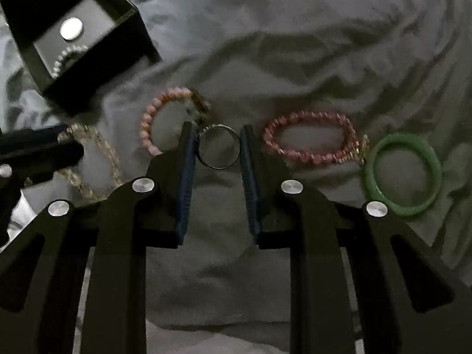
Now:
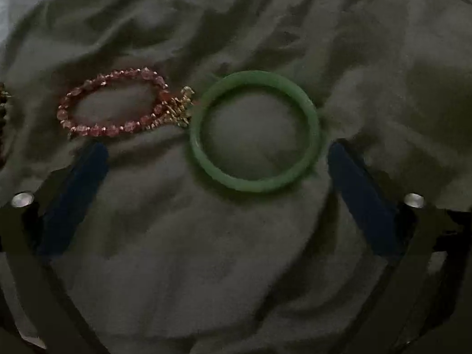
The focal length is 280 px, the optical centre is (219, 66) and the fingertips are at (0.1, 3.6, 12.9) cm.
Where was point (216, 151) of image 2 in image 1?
[382, 184]
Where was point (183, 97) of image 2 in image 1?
[363, 143]
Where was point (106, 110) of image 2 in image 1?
[306, 141]
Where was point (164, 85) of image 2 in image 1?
[352, 131]
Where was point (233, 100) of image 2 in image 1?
[392, 151]
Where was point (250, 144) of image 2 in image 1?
[402, 183]
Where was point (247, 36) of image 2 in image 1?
[404, 107]
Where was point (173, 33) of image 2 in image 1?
[361, 93]
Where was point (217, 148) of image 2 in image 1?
[382, 183]
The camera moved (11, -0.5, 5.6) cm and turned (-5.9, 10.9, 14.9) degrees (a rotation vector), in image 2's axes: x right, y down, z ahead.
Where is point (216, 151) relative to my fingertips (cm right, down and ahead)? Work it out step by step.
Same point in image 1: (382, 184)
Lens distortion: too large to triangulate
Depth by eye ≈ 15.2 cm
Right of the camera ≈ -0.2 cm
Down from the camera ≈ 4.8 cm
From the fingertips = (right, down, depth) - fingertips = (-0.2, 4.8, 15.2) - (0.1, 3.6, 12.9) = (-0.3, 1.2, 2.3) cm
Is that point where the fingertips would close? no
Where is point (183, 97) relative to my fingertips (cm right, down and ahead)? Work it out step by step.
Same point in image 1: (363, 143)
Lens distortion: too large to triangulate
Depth by eye ≈ 17.0 cm
Right of the camera = (x - centre x) * depth / focal length = (183 - 219) * 17.0 / 280 = -2.2 cm
Down from the camera = (y - centre y) * depth / focal length = (97 - 66) * 17.0 / 280 = 1.9 cm
From the fingertips = (right, down, depth) - fingertips = (-2.2, 1.9, 17.0) - (0.1, 3.6, 12.9) = (-2.3, -1.7, 4.1) cm
Is that point where the fingertips would close? no
